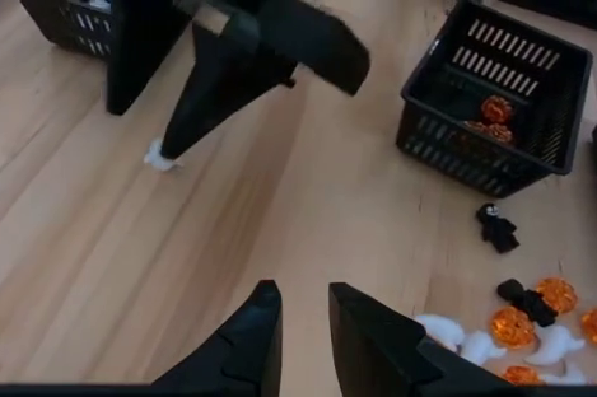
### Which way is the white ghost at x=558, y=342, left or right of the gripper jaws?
right

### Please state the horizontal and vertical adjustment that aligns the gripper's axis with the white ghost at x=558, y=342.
right by 15.3 centimetres, down by 8.6 centimetres

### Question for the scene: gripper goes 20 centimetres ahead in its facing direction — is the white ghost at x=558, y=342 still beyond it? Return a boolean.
false

